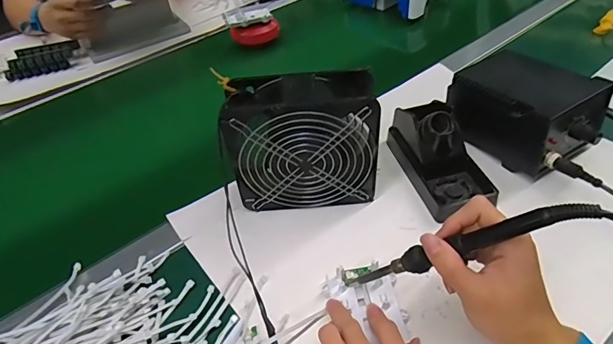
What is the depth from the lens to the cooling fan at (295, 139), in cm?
46.2
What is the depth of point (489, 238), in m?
0.324
